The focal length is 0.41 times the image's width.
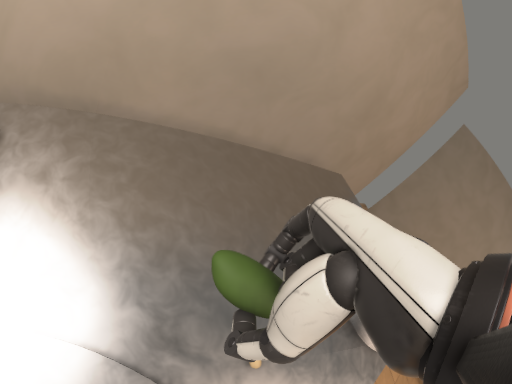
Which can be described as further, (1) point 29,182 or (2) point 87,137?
(2) point 87,137

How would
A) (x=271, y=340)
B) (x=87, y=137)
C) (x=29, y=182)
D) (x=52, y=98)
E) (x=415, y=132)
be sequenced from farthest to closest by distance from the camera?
(x=415, y=132), (x=52, y=98), (x=87, y=137), (x=29, y=182), (x=271, y=340)

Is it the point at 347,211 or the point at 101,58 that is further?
the point at 101,58

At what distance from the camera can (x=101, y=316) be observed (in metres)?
0.252

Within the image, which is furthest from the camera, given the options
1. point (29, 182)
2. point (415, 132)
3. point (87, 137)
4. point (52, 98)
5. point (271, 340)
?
point (415, 132)

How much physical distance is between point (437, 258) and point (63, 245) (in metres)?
0.493

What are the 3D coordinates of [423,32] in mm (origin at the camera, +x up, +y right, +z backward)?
(906, 952, -688)

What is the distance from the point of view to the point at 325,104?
3.322ft

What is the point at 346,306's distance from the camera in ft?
0.281

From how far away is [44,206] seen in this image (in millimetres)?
281

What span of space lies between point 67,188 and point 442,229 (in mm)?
4132

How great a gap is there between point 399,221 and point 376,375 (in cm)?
341.1

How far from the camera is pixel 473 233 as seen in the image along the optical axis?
6.685 ft

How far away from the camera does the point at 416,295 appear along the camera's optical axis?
0.177 ft

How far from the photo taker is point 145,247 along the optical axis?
38.8cm

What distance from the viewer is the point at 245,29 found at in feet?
1.925

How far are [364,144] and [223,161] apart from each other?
123.7cm

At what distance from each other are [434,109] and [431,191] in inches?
79.13

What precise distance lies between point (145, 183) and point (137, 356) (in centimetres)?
39.0

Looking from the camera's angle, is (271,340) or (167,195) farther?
(167,195)

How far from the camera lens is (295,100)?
93.6 centimetres

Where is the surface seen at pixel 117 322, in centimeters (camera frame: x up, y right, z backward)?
(-22.6, -24.0, -26.4)

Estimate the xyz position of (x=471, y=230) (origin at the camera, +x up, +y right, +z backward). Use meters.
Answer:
(-0.608, 3.403, -2.074)
